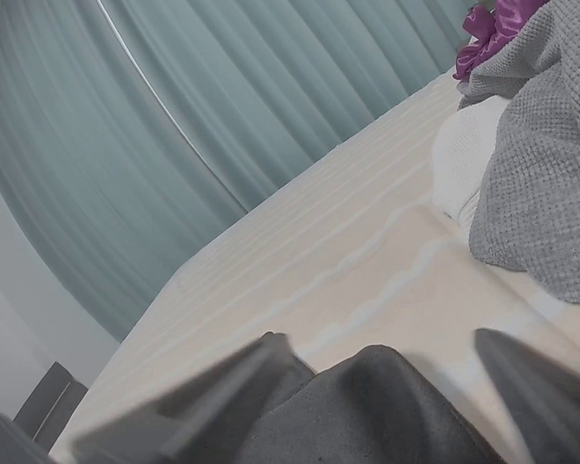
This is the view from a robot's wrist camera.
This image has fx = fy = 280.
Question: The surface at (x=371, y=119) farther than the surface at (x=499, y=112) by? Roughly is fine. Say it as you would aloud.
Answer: One thousand twenty-six millimetres

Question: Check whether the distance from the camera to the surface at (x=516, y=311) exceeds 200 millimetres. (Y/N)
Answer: N

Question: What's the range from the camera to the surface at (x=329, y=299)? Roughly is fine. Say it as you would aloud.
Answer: Two hundred twelve millimetres

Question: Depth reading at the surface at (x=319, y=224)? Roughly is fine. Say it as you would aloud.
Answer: Three hundred seventy-four millimetres

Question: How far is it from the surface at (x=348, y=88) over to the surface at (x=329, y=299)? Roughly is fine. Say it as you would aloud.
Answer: One thousand one hundred eighty-five millimetres

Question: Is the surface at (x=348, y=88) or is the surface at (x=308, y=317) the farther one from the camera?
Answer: The surface at (x=348, y=88)

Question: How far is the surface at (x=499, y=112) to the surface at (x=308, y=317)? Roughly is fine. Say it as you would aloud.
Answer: Two hundred fourteen millimetres

